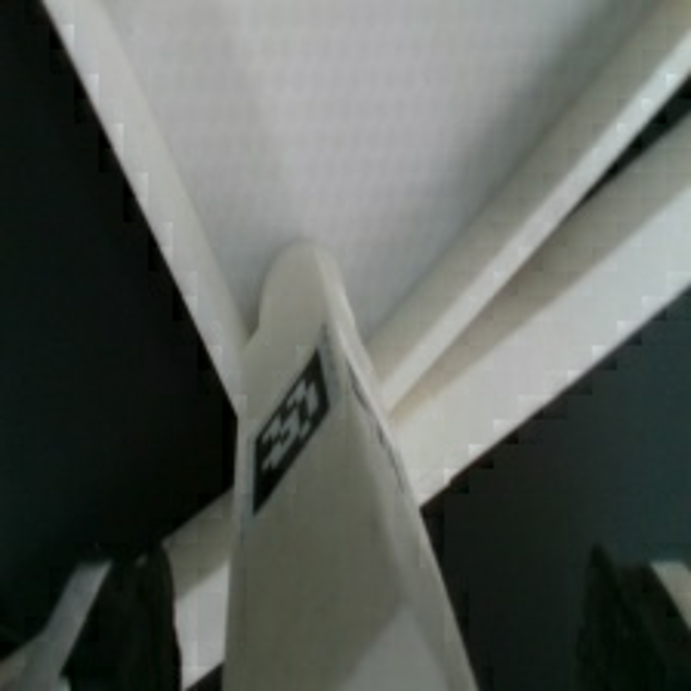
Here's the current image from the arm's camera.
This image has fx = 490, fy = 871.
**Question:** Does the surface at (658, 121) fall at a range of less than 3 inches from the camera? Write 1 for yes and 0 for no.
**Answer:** 0

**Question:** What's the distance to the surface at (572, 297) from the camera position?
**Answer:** Maybe 7 inches.

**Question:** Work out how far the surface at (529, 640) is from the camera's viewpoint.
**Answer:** Approximately 9 inches.

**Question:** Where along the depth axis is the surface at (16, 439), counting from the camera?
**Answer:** About 7 inches from the camera.

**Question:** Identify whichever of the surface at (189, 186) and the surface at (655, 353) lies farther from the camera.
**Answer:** The surface at (655, 353).

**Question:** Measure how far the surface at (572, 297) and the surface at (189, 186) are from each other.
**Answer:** The distance is about 5 inches.

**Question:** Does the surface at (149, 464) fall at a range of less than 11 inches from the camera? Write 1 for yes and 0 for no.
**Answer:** 1

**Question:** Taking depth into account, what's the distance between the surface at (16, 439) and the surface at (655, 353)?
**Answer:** They're about 10 inches apart.

